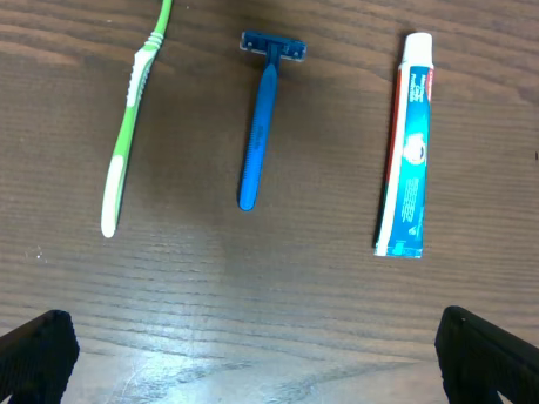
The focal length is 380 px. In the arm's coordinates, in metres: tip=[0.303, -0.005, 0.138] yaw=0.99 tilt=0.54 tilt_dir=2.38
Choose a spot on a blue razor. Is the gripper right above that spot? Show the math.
Blue razor: at (274, 46)
Where the gripper would land: (220, 265)
Error right in the picture ~ 0.030 m
Error up in the picture ~ 0.140 m
Picture right, in the arm's axes = (cos(yaw), sin(yaw)) = (cos(0.99), sin(0.99)) = (0.549, 0.836)
Picture up, in the arm's axes = (-sin(yaw), cos(yaw)) = (-0.836, 0.549)
Move = error right * picture right + error up * picture up = 0.030 * (0.549, 0.836) + 0.140 * (-0.836, 0.549) = (-0.101, 0.102) m
Goal = tip + move = (0.303, -0.005) + (-0.101, 0.102) = (0.202, 0.097) m
Distance to move = sqrt((-0.101)**2 + 0.102**2) = 0.144 m
Lined up (within 0.02 m)? 0.144 >= 0.02, so no
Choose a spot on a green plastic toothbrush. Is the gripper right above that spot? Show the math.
Green plastic toothbrush: at (112, 199)
Where the gripper would land: (220, 265)
Error right in the picture ~ -0.066 m
Error up in the picture ~ 0.040 m
Picture right, in the arm's axes = (cos(yaw), sin(yaw)) = (cos(0.99), sin(0.99)) = (0.549, 0.836)
Picture up, in the arm's axes = (-sin(yaw), cos(yaw)) = (-0.836, 0.549)
Move = error right * picture right + error up * picture up = -0.066 * (0.549, 0.836) + 0.040 * (-0.836, 0.549) = (-0.070, -0.033) m
Goal = tip + move = (0.303, -0.005) + (-0.070, -0.033) = (0.233, -0.038) m
Distance to move = sqrt((-0.070)**2 + (-0.033)**2) = 0.077 m
Lined up (within 0.02 m)? 0.077 >= 0.02, so no
